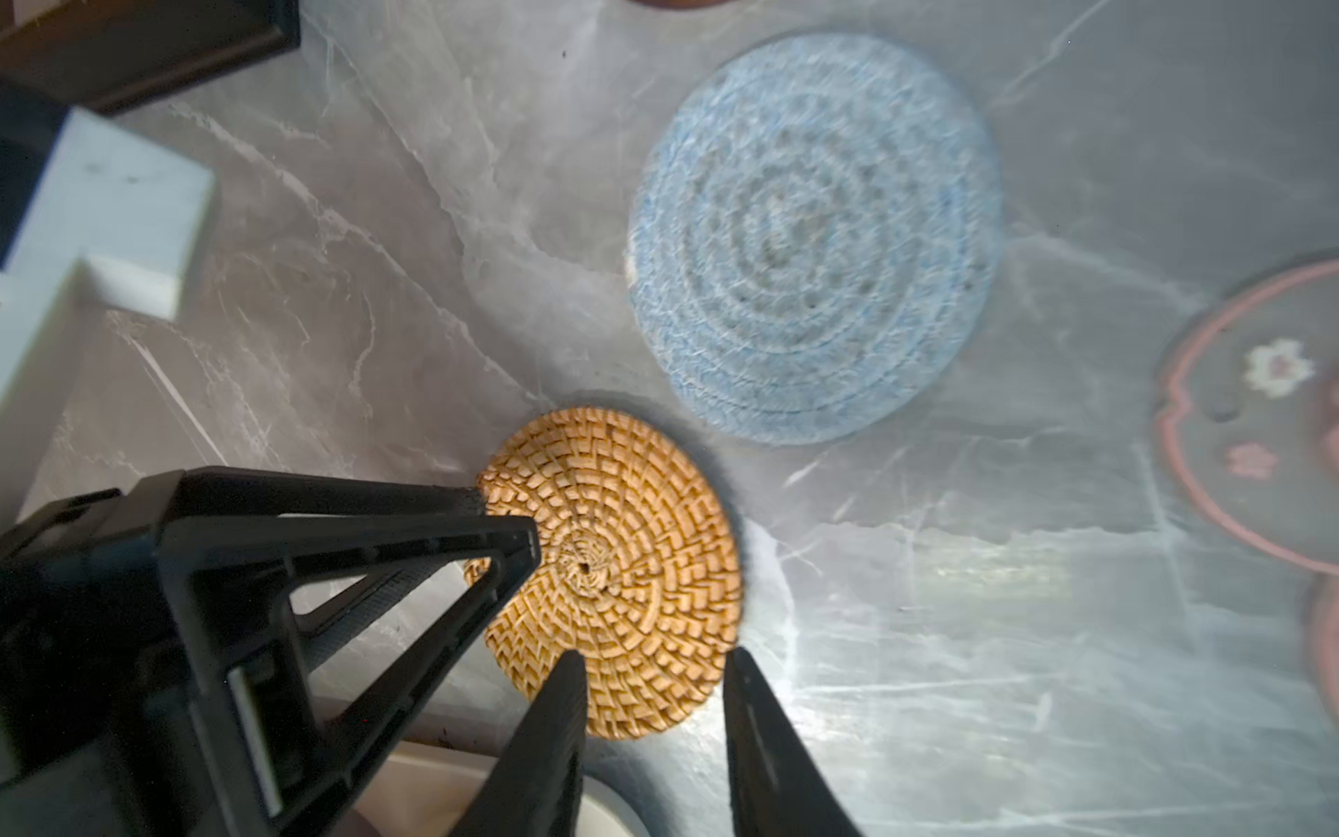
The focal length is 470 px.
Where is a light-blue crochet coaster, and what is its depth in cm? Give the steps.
Position in the image: (816, 236)
Edge pixels: (643, 182), (985, 296)
Apparent size = sqrt((985 - 643)**2 + (296 - 182)**2) = 360 px
Physical size ~ 10.4 cm
Distance from the camera = focal length * physical size / apparent size = 470 * 10.4 / 360 = 13.6 cm
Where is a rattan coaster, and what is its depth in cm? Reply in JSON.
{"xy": [634, 591], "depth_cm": 15.7}
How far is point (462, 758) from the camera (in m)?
0.179
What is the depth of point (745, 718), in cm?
7.4
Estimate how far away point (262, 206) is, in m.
0.214
